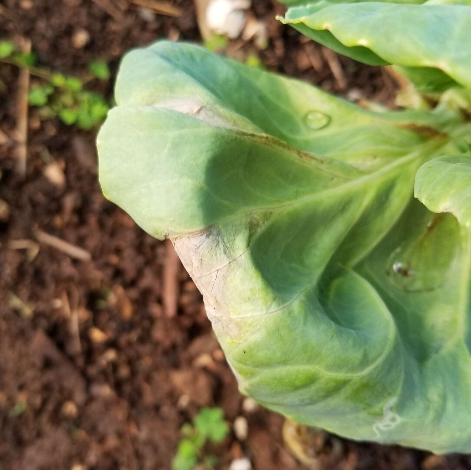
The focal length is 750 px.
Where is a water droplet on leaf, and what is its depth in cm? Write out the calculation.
Location: (425, 256)
Edge pixels: (398, 287), (455, 219)
Size in pixels = √((455 - 398)² + (287 - 219)²) = 89 px
Physical size ≈ 2.5 cm
Distance = focal length · physical size / size in pixels = 750 · 2.5 / 89 = 21.1 cm
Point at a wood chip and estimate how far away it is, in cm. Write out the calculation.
Location: (62, 246)
Edge pixels: (35, 233), (91, 259)
Size in pixels = √((91 - 35)² + (259 - 233)²) = 62 px
Physical size ≈ 2.3 cm
Distance = focal length · physical size / size in pixels = 750 · 2.3 / 62 = 27.8 cm
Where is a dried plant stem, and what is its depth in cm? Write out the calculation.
Location: (22, 114)
Edge pixels: (20, 175), (26, 39)
Size in pixels = √((26 - 20)² + (175 - 39)²) = 136 px
Physical size ≈ 5.2 cm
Distance = focal length · physical size / size in pixels = 750 · 5.2 / 136 = 28.7 cm
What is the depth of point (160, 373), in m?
0.274
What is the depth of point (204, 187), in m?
0.184
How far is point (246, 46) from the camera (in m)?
0.293
